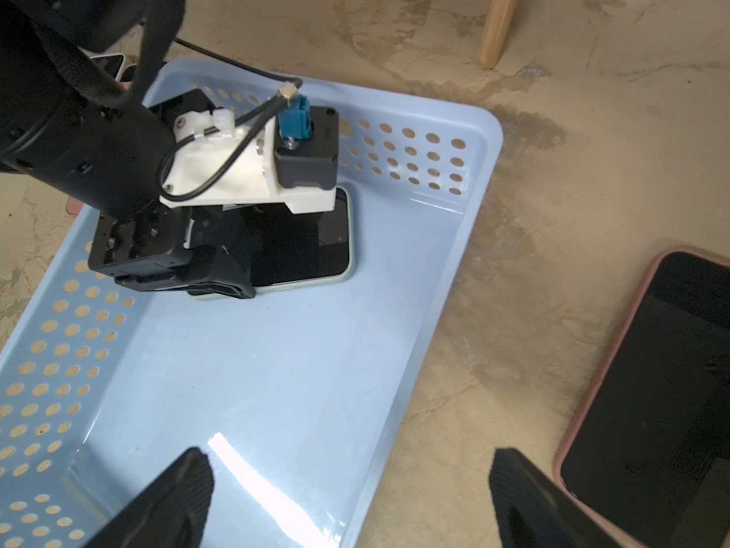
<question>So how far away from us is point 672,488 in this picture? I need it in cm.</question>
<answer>18.2 cm</answer>
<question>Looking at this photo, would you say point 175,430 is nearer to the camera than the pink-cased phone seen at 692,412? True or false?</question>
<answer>False</answer>
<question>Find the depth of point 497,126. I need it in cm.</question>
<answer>17.4 cm</answer>
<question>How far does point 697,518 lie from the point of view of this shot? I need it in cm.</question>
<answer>17.7 cm</answer>
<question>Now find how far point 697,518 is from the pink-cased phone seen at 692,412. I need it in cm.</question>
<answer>4.9 cm</answer>
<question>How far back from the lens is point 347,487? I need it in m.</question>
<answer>0.218 m</answer>
